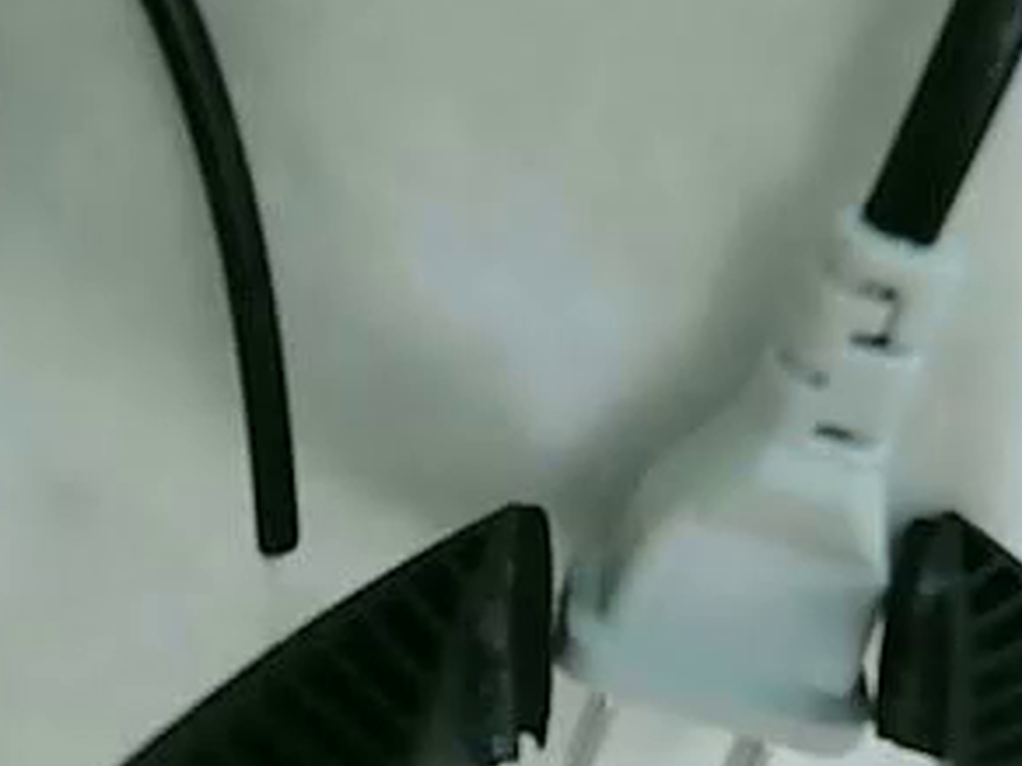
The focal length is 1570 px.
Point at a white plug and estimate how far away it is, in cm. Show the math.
Location: (733, 599)
Endpoints: (634, 498), (888, 548)
Apparent span = √((888 - 634)² + (548 - 498)²) = 259 px
True span ≈ 1.9 cm
Depth = focal length · true span / apparent span = 1570 · 1.9 / 259 = 11.5 cm
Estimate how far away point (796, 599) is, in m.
0.119
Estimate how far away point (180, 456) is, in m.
0.120
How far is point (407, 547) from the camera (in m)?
0.123
